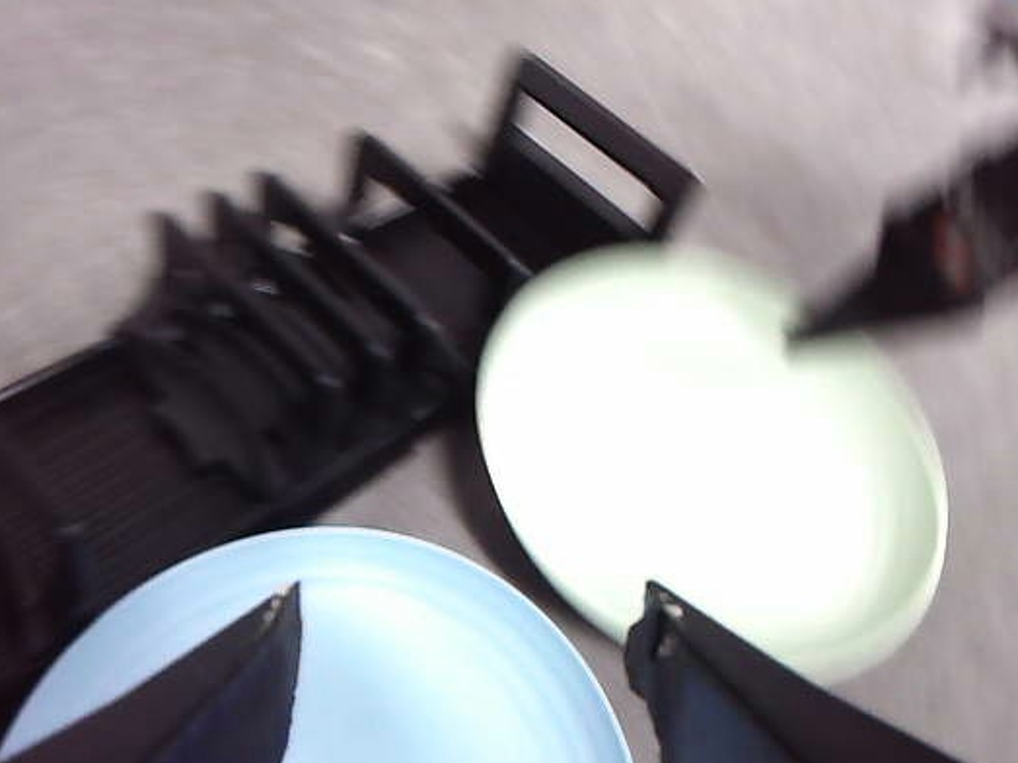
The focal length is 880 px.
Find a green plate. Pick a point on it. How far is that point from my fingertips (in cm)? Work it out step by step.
Where the fingertips would meet: pixel (479, 647), depth ≈ 12.3 cm
Green plate: pixel (713, 456), depth ≈ 40.6 cm
Forward = object depth - fingertip depth = 40.6 - 12.3 = 28.3 cm
Right of the fingertips ≈ 11.0 cm
Down from the fingertips ≈ -2.0 cm
Distance = √(forward² + right² + down²) = √(28.3² + 11.0² + (-2.0)²) = 30.4 cm
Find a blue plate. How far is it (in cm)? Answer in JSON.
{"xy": [398, 726], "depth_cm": 32.0}
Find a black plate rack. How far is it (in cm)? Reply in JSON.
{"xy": [224, 415], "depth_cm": 36.1}
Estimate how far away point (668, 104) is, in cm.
57.4
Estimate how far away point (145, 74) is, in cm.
51.2
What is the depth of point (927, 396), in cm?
45.3
